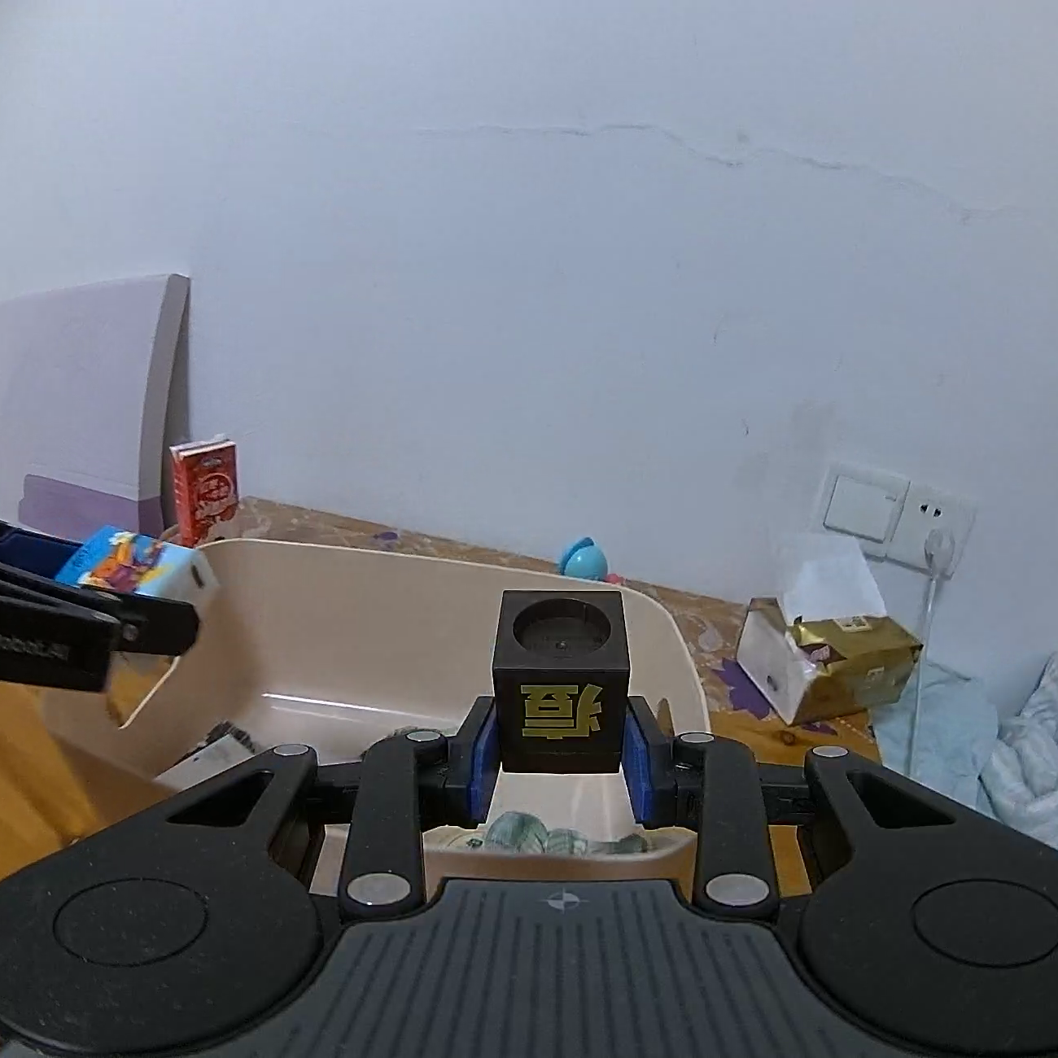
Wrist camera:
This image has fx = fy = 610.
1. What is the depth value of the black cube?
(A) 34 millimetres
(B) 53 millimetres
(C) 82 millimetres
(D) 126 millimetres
D
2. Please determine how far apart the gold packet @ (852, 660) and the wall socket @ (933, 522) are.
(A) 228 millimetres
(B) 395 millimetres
A
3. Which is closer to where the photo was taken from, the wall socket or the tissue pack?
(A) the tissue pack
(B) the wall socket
A
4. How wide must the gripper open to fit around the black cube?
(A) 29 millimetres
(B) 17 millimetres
A
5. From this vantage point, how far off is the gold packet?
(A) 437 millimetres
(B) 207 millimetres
A
